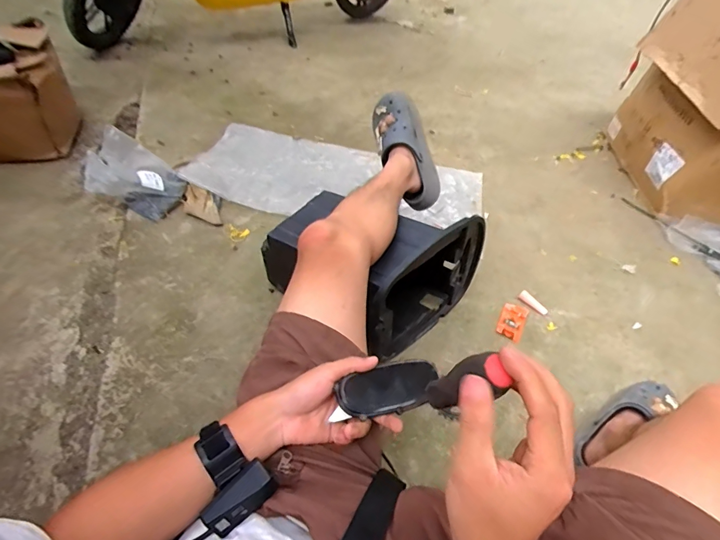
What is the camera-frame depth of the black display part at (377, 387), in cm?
45.2
